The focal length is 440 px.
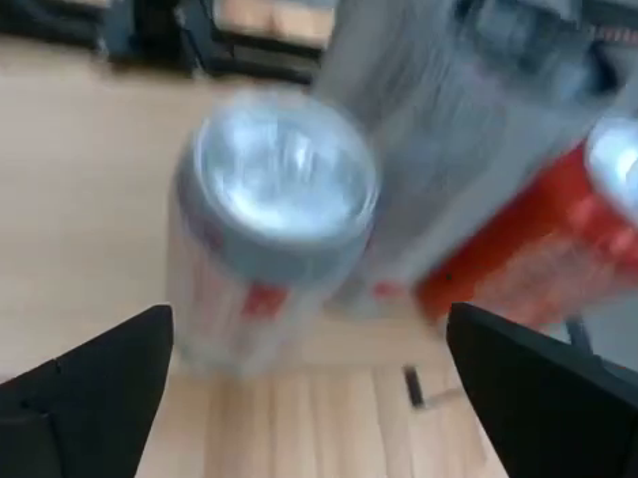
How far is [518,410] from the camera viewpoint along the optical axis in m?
0.085

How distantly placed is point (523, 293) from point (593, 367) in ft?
0.484

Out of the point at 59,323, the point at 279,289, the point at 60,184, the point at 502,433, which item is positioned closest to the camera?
the point at 502,433

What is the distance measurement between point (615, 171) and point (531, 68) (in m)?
0.067

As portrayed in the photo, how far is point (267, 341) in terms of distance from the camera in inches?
7.07

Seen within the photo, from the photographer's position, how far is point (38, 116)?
0.805ft

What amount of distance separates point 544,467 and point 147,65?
51.7 cm

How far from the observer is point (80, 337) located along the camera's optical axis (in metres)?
0.200

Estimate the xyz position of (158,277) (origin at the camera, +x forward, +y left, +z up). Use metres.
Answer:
(0.224, 0.085, -0.020)

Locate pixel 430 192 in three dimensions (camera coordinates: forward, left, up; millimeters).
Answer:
(174, -42, 18)

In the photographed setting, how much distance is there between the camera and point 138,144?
0.262 metres

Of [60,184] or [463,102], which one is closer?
[463,102]

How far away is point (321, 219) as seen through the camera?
0.130m

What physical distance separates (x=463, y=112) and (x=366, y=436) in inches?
11.36

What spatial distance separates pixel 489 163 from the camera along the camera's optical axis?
6.17 inches

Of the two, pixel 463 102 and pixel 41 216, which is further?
pixel 41 216

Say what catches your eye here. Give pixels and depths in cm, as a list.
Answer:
- silver can [265,230]: 12.3 cm

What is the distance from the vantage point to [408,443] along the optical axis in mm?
362
